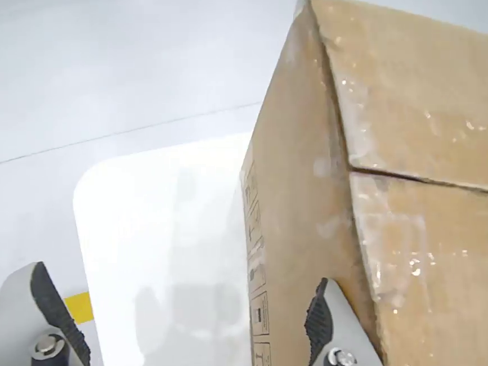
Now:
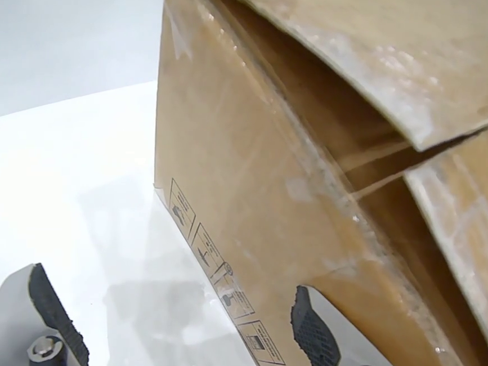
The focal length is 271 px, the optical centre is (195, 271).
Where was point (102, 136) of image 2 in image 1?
[235, 175]
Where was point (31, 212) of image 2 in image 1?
[174, 237]
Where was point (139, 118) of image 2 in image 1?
hidden
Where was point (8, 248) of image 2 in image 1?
[154, 265]
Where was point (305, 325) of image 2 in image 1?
on the gripper
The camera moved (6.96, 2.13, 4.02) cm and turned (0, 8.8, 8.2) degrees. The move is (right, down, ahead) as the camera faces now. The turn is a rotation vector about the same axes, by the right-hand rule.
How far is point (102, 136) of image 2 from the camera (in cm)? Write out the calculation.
Same point in image 1: (235, 175)
Lens distortion: small
Without the rotation = (235, 175) rotated by (0, -8.8, -8.2) degrees = (179, 174)
Disparity in x = 179 - 102 = 77 px
Pixels from centre = 179 - 195 = -16 px
Depth = (focal length · move right - pixels from centre · move ahead) / disparity = (271 · 6.96 - (-16) · 4.02) / 77 = (1886.16 - (-64.32)) / 77 = 1950.48 / 77 = 25.3 cm
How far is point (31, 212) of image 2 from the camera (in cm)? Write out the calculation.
Same point in image 1: (174, 237)
Lens distortion: small
Without the rotation = (174, 237) rotated by (0, -8.8, -8.2) degrees = (127, 243)
Disparity in x = 127 - 31 = 96 px
Pixels from centre = 127 - 195 = -68 px
Depth = (focal length · move right - pixels from centre · move ahead) / disparity = (271 · 6.96 - (-68) · 4.02) / 96 = (1886.16 - (-273.36)) / 96 = 2159.52 / 96 = 22.5 cm
